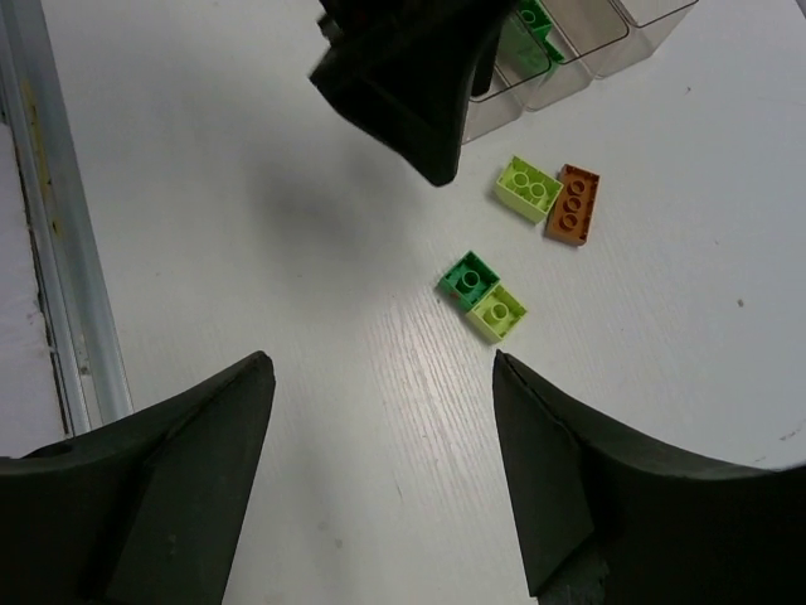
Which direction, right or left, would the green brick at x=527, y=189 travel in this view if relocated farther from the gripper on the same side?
Right.
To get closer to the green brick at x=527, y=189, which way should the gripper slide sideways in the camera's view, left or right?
Right.
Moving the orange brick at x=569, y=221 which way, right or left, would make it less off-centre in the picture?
Left.
